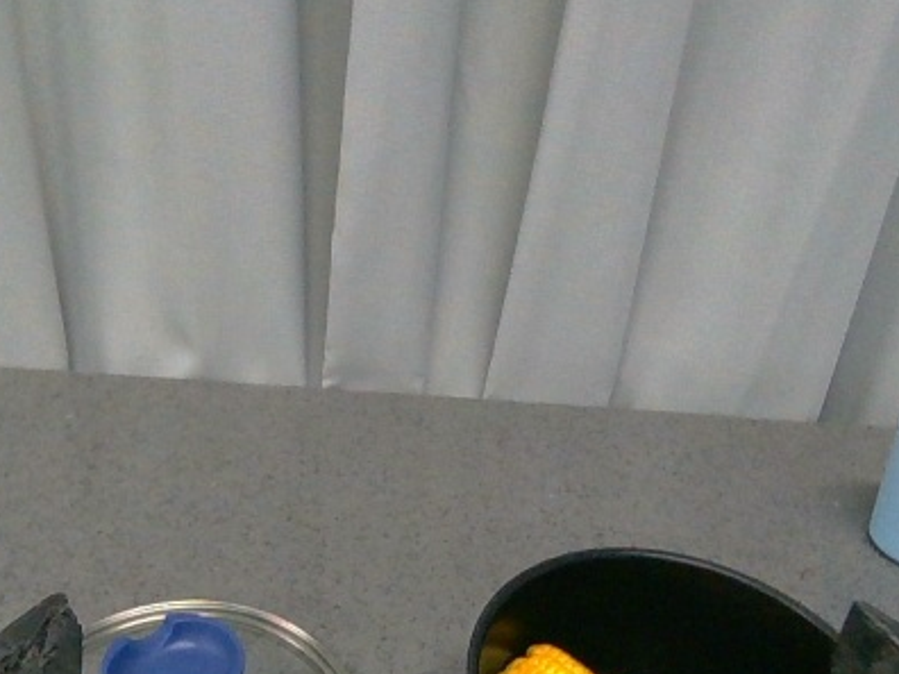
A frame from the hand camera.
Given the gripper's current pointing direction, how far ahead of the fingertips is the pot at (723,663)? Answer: 0.242 m
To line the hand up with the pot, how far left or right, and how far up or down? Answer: 0.158 m to the right, 0.228 m down
